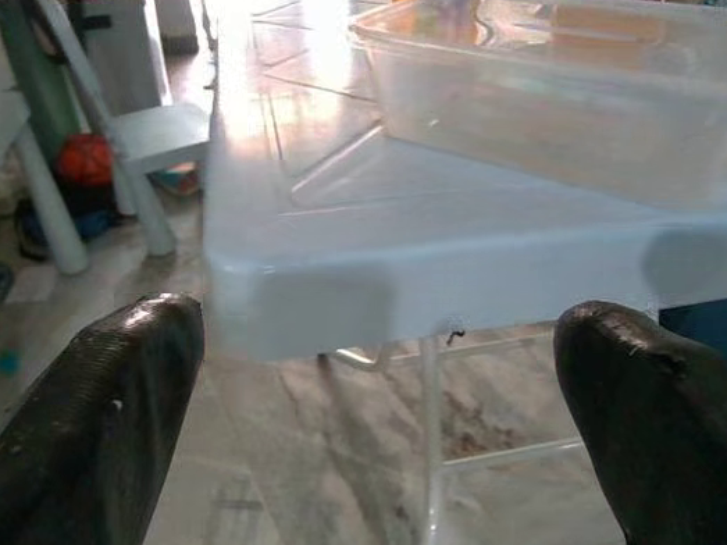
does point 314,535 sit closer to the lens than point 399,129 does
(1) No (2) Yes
1
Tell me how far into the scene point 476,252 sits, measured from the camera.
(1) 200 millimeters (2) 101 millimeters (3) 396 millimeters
1
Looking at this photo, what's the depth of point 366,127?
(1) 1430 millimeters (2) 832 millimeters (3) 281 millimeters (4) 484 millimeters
3
